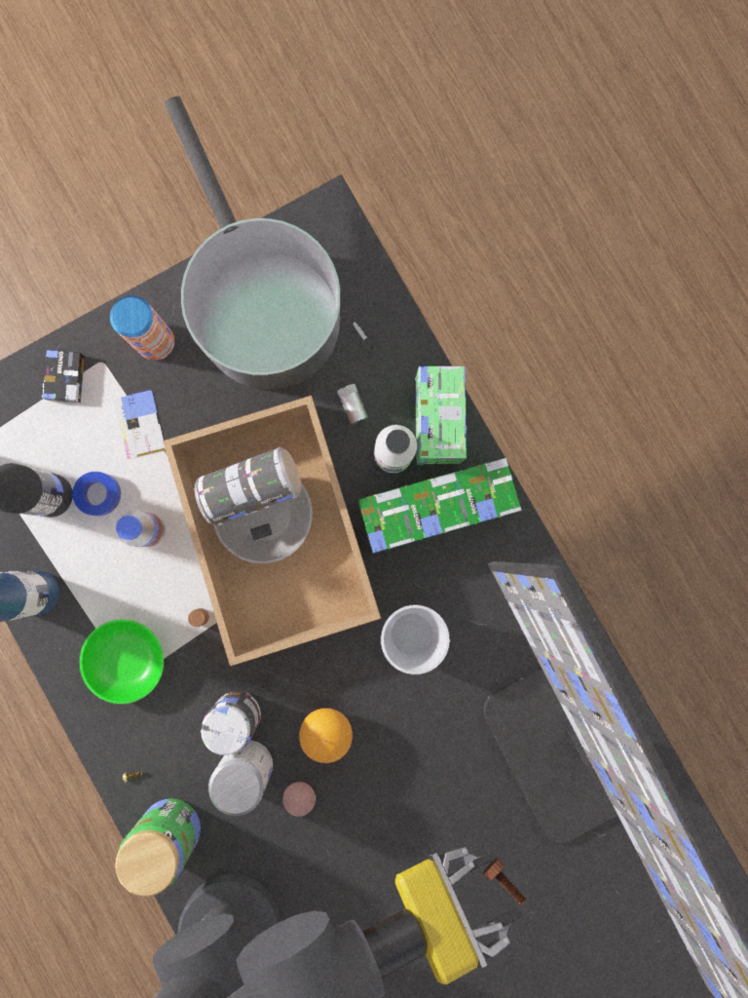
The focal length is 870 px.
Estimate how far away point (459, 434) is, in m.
1.126
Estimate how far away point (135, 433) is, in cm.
119.2
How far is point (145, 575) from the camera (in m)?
1.181
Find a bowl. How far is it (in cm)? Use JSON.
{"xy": [121, 661], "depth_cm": 116.9}
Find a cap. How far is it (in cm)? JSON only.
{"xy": [261, 531], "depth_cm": 116.5}
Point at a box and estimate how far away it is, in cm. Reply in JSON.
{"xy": [440, 415], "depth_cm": 112.7}
